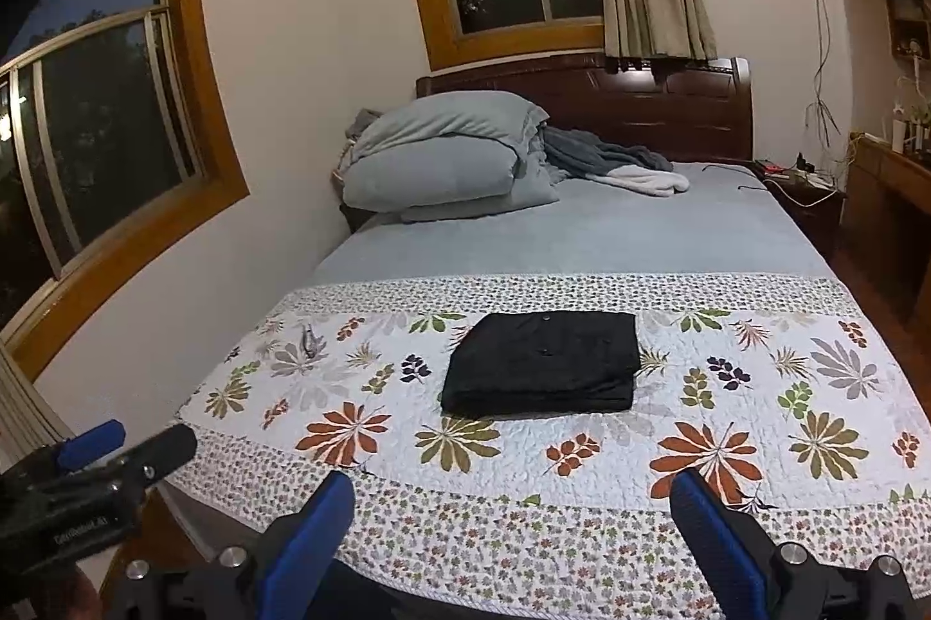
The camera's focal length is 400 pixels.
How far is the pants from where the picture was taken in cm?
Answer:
65 centimeters
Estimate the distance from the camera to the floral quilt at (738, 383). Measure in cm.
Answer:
60 centimeters
